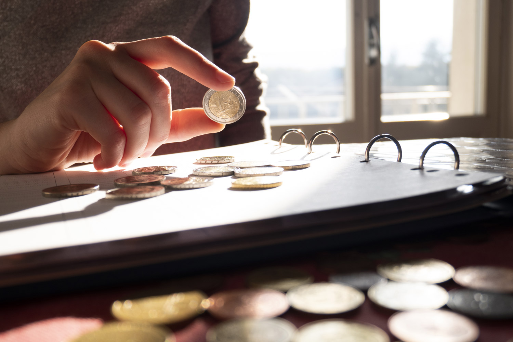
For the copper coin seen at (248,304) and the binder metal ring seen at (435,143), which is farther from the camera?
binder metal ring
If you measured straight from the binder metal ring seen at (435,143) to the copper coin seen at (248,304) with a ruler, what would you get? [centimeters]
16
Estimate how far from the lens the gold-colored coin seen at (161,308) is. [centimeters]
14
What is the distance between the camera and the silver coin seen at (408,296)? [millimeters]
146
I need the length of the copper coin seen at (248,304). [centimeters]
2
